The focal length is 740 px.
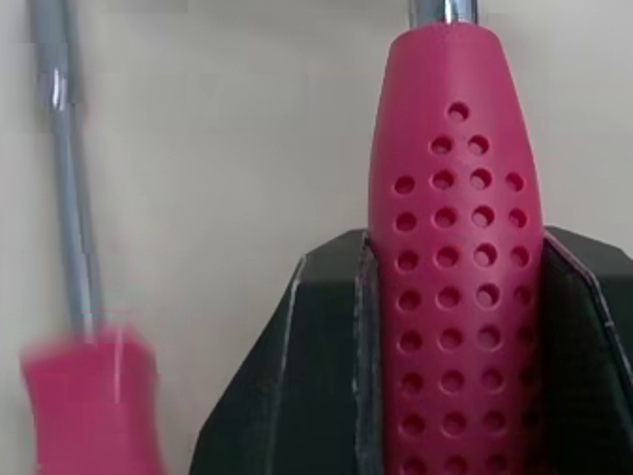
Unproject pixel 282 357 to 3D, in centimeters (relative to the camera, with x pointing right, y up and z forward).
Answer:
(-0.3, -1.1, 6.7)

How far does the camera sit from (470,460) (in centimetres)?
7.7

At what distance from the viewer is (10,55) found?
0.511ft

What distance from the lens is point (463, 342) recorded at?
3.11 inches

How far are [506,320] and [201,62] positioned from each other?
3.71 inches

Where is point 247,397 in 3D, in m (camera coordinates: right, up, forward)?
(-0.006, -0.014, 0.065)

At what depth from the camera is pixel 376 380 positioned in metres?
0.069

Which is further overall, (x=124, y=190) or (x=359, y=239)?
(x=124, y=190)

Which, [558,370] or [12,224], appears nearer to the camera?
[558,370]

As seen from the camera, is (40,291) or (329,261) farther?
(40,291)

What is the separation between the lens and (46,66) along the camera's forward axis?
152mm

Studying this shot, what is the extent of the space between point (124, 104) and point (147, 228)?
2.9cm

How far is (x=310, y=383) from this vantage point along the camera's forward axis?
6.4 centimetres

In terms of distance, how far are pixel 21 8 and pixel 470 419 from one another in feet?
0.433

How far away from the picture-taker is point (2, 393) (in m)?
0.123

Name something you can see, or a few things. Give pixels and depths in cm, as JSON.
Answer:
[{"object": "hammer", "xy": [457, 188], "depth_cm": 8.4}]

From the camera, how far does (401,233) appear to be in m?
0.085
